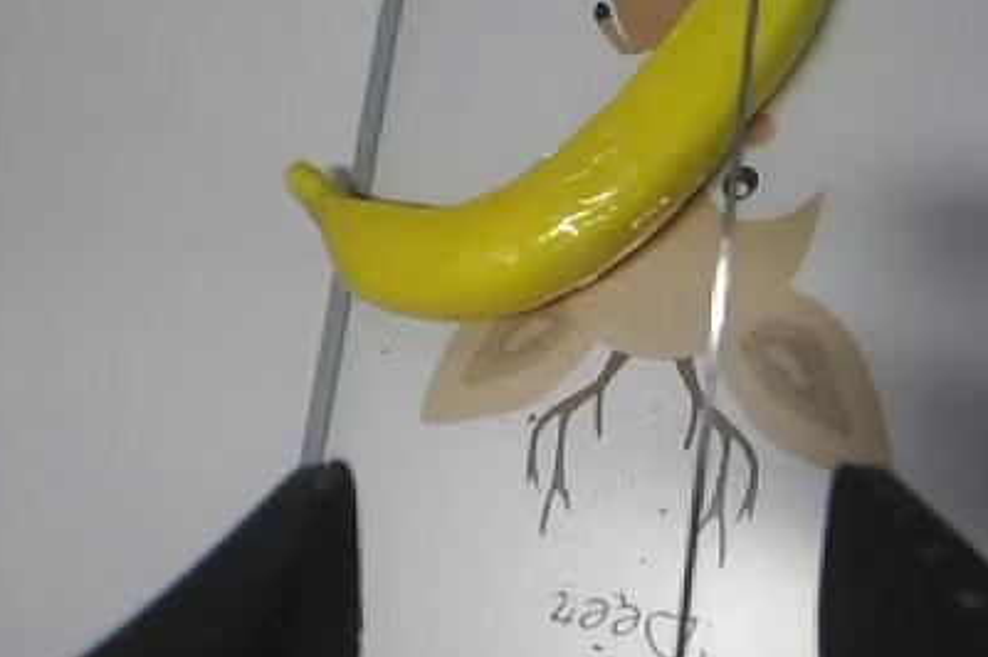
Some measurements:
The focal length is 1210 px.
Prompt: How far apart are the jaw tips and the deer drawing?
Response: 0.232 meters

